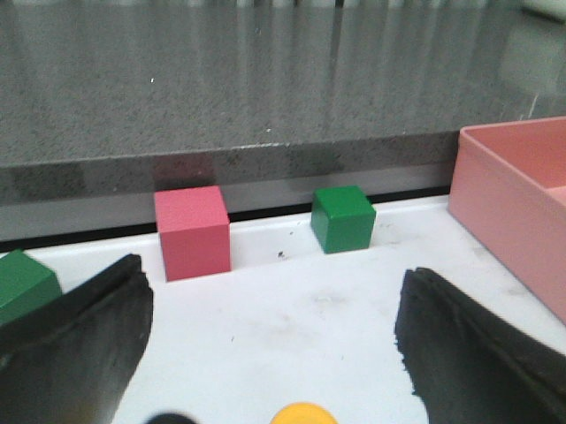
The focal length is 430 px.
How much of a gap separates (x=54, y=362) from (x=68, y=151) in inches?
14.10

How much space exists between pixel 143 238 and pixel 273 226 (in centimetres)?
13.3

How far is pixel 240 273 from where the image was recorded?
407 millimetres

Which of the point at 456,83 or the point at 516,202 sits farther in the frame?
the point at 456,83

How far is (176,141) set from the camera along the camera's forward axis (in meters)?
0.415

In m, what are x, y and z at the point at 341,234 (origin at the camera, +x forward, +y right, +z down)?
(0.423, 0.057, 0.041)

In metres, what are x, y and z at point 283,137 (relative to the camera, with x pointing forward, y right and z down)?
(0.435, 0.000, -0.055)

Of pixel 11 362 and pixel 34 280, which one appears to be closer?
pixel 11 362

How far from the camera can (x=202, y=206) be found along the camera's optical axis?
0.390 metres

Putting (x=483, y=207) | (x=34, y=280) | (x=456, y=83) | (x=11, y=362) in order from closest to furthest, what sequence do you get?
(x=11, y=362)
(x=34, y=280)
(x=483, y=207)
(x=456, y=83)

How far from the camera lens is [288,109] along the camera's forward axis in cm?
49.1

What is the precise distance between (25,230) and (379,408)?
0.348 meters

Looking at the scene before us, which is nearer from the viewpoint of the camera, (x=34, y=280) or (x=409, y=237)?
(x=34, y=280)

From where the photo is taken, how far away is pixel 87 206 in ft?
1.352

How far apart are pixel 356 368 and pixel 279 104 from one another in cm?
29.7

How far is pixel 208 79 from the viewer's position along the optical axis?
553mm

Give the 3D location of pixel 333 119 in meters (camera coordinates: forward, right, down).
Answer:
(0.477, 0.055, -0.080)

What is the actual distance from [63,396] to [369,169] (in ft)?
1.395

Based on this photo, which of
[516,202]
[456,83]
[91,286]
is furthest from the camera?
[456,83]

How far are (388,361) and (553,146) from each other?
34.3cm

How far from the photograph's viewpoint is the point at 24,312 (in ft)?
1.040

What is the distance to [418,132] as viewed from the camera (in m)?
0.463

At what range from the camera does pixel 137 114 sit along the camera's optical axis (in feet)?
1.502
